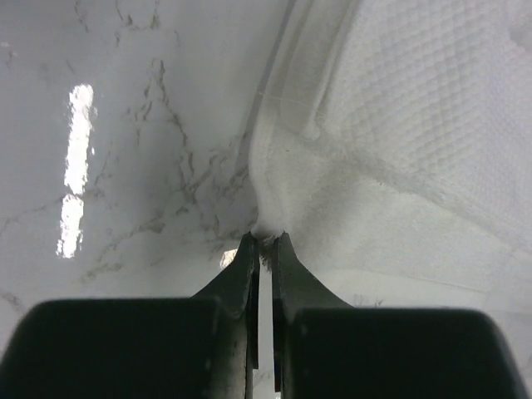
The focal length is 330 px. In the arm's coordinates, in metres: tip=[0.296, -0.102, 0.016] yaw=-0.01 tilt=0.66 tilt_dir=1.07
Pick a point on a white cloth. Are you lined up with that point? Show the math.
White cloth: pixel (391, 158)
Spot straight below the gripper: (263, 236)
Error right in the image ~ 0.061 m
Error up in the image ~ 0.035 m
Image right, in the arm's axes = (cos(yaw), sin(yaw)) = (cos(-0.01), sin(-0.01)) = (1.000, -0.010)
Image up, in the arm's axes = (-sin(yaw), cos(yaw)) = (0.010, 1.000)
Move = error right * image right + error up * image up = 0.061 * (1.000, -0.010) + 0.035 * (0.010, 1.000) = (0.061, 0.034) m
New position = tip + move = (0.296, -0.102) + (0.061, 0.034) = (0.357, -0.068) m
Length of the move = sqrt(0.061**2 + 0.034**2) = 0.070 m
Lined up (within 0.02 m)? 0.070 >= 0.02, so no
